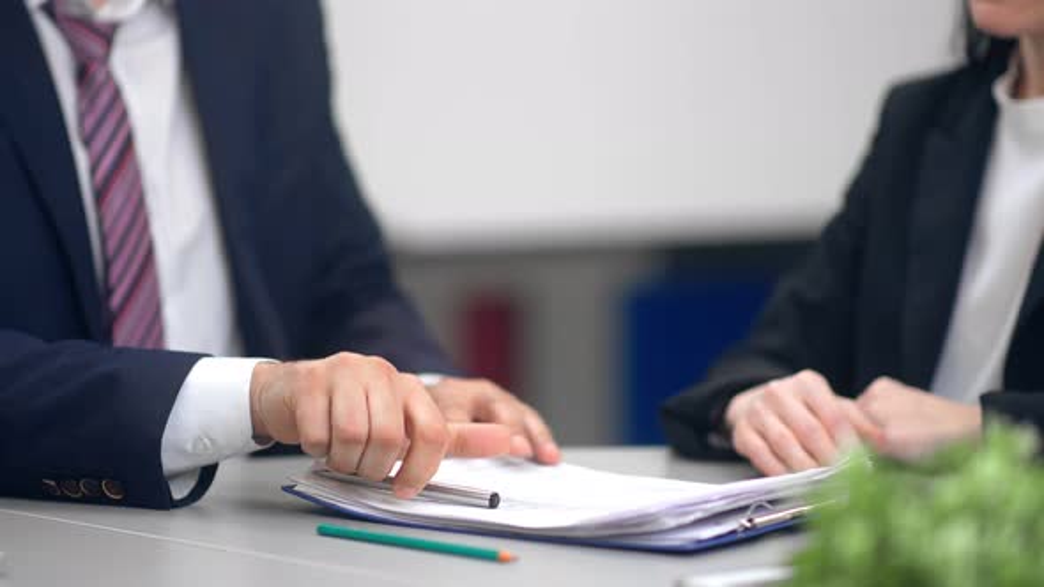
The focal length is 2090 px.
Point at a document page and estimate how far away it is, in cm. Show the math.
Location: (561, 501)
Opposite edges: (291, 480), (827, 474)
Apparent size = sqrt((827 - 291)^2 + (480 - 474)^2) = 536 px
Actual size: about 32.0 cm
Distance from the camera = focal length * actual size / apparent size = 2090 * 32.0 / 536 = 124.8 cm
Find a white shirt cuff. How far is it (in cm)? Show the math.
Location: (207, 419)
Opposite edges: (172, 492), (239, 359)
Apparent size = sqrt((239 - 172)^2 + (492 - 359)^2) = 149 px
Actual size: about 9.4 cm
Distance from the camera = focal length * actual size / apparent size = 2090 * 9.4 / 149 = 131.9 cm
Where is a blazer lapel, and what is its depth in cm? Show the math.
Location: (942, 227)
Opposite edges: (910, 382), (981, 82)
Apparent size = sqrt((981 - 910)^2 + (382 - 82)^2) = 308 px
Actual size: about 25.0 cm
Distance from the camera = focal length * actual size / apparent size = 2090 * 25.0 / 308 = 169.6 cm
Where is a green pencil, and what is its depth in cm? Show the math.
Location: (414, 543)
Opposite edges: (315, 529), (517, 557)
Apparent size = sqrt((517 - 315)^2 + (557 - 529)^2) = 204 px
Actual size: about 11.4 cm
Distance from the camera = focal length * actual size / apparent size = 2090 * 11.4 / 204 = 116.8 cm
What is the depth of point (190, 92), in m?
1.771
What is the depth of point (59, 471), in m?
1.348
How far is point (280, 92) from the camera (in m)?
1.868
